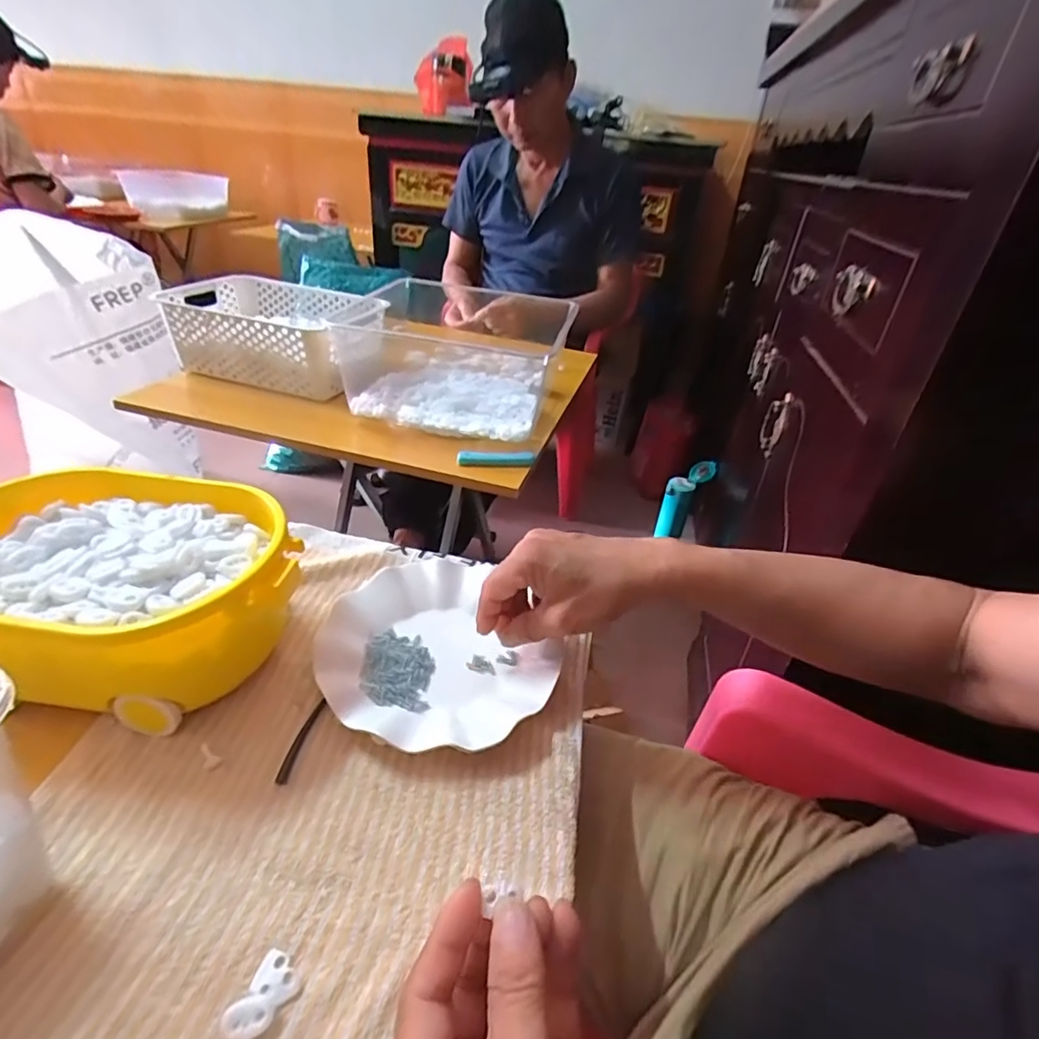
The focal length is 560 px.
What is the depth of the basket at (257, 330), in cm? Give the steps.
Edges: (160, 311), (331, 344)
True size ~ 27.4 cm
Size in the image = sqrt((331 - 160)**2 + (344 - 311)**2) = 174 px
Depth = focal length * true size / size in the image = 560 * 27.4 / 174 = 88.2 cm
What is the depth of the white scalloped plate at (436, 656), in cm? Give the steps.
Edges: (313, 655), (562, 655)
True size ~ 19.1 cm
Size in the image = 562 - 313 = 249 px
Depth = focal length * true size / size in the image = 560 * 19.1 / 249 = 43.0 cm
